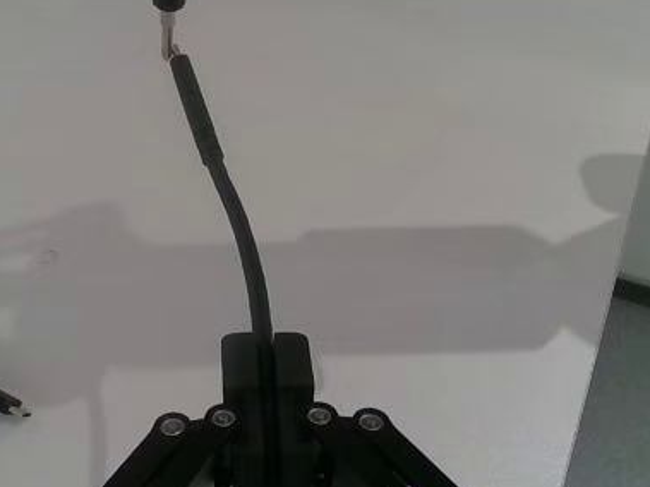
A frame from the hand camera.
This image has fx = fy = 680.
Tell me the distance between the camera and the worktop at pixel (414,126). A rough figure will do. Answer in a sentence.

From the viewpoint of this photo, the worktop at pixel (414,126) is 37 cm away.

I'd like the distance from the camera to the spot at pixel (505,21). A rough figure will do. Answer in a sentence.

The camera is separated from the spot at pixel (505,21) by 43 cm.

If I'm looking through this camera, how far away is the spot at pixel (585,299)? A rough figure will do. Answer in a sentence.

The estimated depth of the spot at pixel (585,299) from the camera is 31 cm.

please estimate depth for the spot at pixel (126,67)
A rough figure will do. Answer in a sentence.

The scene depth at the spot at pixel (126,67) is 38 cm.

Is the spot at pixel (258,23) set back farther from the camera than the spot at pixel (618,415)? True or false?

False

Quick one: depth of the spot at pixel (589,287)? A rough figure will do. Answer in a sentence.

From where the picture was taken, the spot at pixel (589,287) is about 31 cm away.

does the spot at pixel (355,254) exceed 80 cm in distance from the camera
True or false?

False

